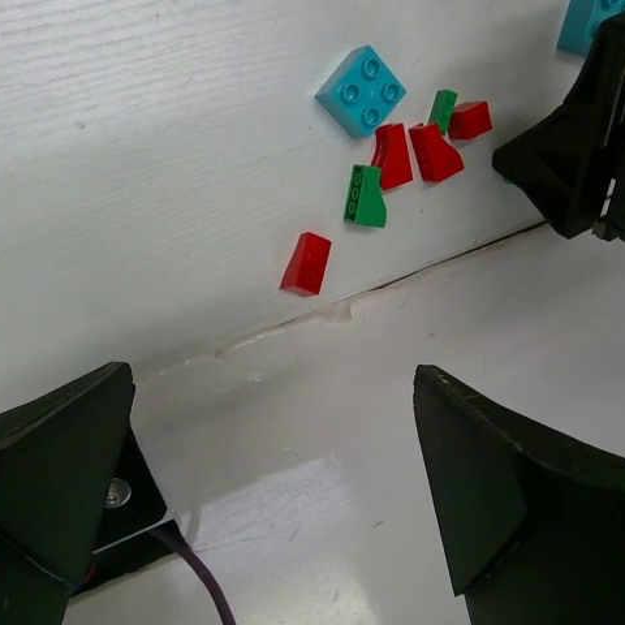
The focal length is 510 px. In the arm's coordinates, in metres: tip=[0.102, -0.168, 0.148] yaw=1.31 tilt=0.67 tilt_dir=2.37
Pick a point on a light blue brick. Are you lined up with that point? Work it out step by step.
Light blue brick: at (572, 42)
Spot straight below the gripper: (186, 274)
Offset right in the image ≈ 0.230 m
Offset up in the image ≈ 0.123 m
Image right, in the arm's axes = (cos(yaw), sin(yaw)) = (cos(1.31), sin(1.31)) = (0.258, 0.966)
Image up, in the arm's axes = (-sin(yaw), cos(yaw)) = (-0.966, 0.258)
Move = offset right × image right + offset up × image up = 0.230 × (0.258, 0.966) + 0.123 × (-0.966, 0.258) = (-0.059, 0.254) m
New position = tip + move = (0.102, -0.168) + (-0.059, 0.254) = (0.043, 0.086) m
Length of the move = √((-0.059)² + 0.254²) = 0.261 m
Lined up (within 0.02 m)? 0.261 ≥ 0.02, so no
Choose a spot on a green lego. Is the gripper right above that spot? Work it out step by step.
Green lego: at (366, 208)
Spot straight below the gripper: (186, 274)
Offset right in the image ≈ 0.098 m
Offset up in the image ≈ 0.032 m
Image right, in the arm's axes = (cos(yaw), sin(yaw)) = (cos(1.31), sin(1.31)) = (0.258, 0.966)
Image up, in the arm's axes = (-sin(yaw), cos(yaw)) = (-0.966, 0.258)
Move = offset right × image right + offset up × image up = 0.098 × (0.258, 0.966) + 0.032 × (-0.966, 0.258) = (-0.006, 0.103) m
New position = tip + move = (0.102, -0.168) + (-0.006, 0.103) = (0.096, -0.065) m
Length of the move = √((-0.006)² + 0.103²) = 0.103 m
Lined up (within 0.02 m)? 0.103 ≥ 0.02, so no
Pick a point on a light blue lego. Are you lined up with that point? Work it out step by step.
Light blue lego: at (363, 91)
Spot straight below the gripper: (186, 274)
Offset right in the image ≈ 0.091 m
Offset up in the image ≈ 0.090 m
Image right, in the arm's axes = (cos(yaw), sin(yaw)) = (cos(1.31), sin(1.31)) = (0.258, 0.966)
Image up, in the arm's axes = (-sin(yaw), cos(yaw)) = (-0.966, 0.258)
Move = offset right × image right + offset up × image up = 0.091 × (0.258, 0.966) + 0.090 × (-0.966, 0.258) = (-0.063, 0.111) m
New position = tip + move = (0.102, -0.168) + (-0.063, 0.111) = (0.039, -0.057) m
Length of the move = √((-0.063)² + 0.111²) = 0.128 m
Lined up (within 0.02 m)? 0.128 ≥ 0.02, so no
